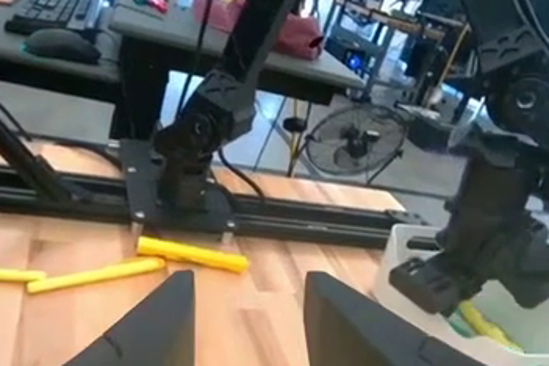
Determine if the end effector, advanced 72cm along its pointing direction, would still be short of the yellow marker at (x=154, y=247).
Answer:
No.
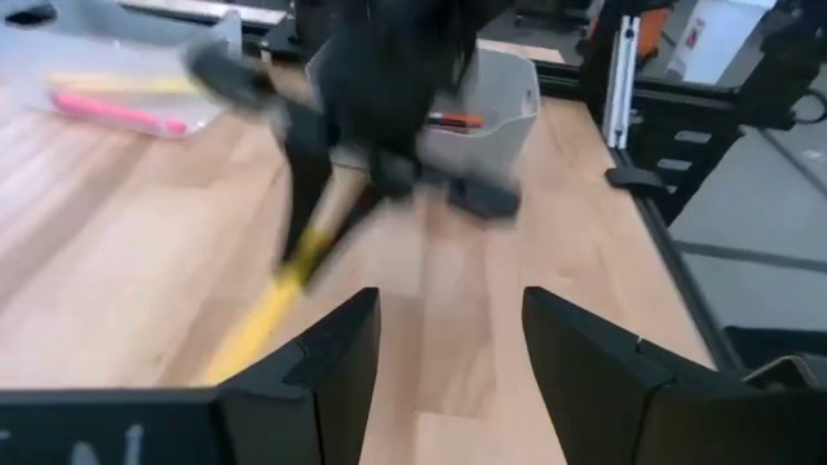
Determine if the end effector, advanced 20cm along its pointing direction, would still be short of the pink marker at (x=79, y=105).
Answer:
Yes.
